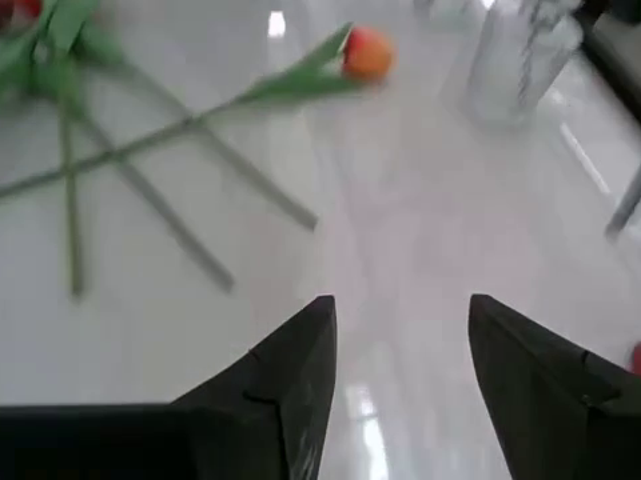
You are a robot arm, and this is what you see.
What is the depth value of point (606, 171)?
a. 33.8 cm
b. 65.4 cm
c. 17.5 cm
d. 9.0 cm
a.
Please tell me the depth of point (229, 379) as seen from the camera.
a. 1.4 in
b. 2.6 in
b.
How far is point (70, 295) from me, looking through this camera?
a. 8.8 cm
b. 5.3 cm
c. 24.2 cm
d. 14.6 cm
c.
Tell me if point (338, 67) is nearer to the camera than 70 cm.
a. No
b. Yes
b.
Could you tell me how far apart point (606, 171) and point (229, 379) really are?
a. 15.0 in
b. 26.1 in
a.
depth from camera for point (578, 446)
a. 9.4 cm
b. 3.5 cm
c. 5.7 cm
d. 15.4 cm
c.
